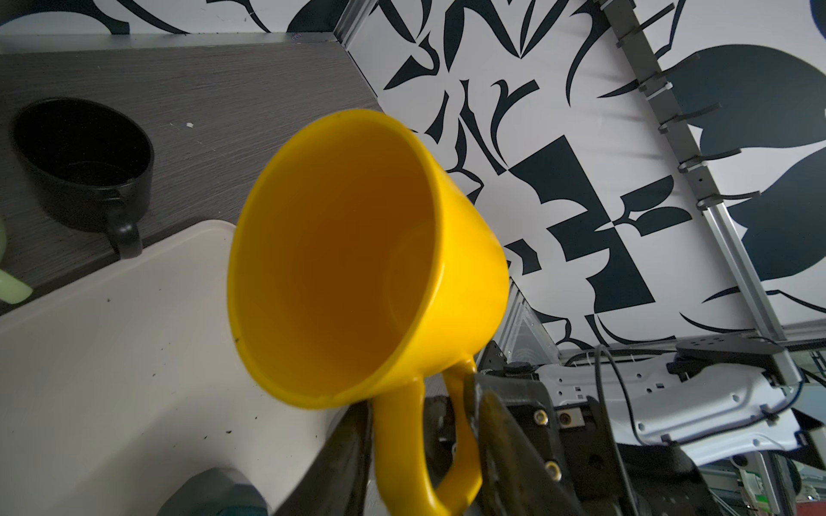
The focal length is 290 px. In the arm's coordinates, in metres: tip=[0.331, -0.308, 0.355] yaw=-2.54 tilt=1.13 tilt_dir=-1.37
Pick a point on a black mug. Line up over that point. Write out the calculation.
Black mug: pixel (84, 151)
Spot straight below the gripper: (226, 421)
Gap right in the picture ~ -0.197 m
Gap up in the picture ~ 0.225 m
Picture right, in the arm's axes = (cos(yaw), sin(yaw)) = (cos(-2.54), sin(-2.54)) = (-0.824, -0.566)
Picture up, in the arm's axes = (-sin(yaw), cos(yaw)) = (0.566, -0.824)
Move = gap right * picture right + gap up * picture up = -0.197 * (-0.824, -0.566) + 0.225 * (0.566, -0.824) = (0.290, -0.074) m
Target = tip + move = (0.331, -0.308) + (0.290, -0.074) = (0.621, -0.382) m
Distance to move = sqrt(0.290**2 + (-0.074)**2) = 0.299 m
Lined up already (within 0.02 m)? 0.299 >= 0.02, so no
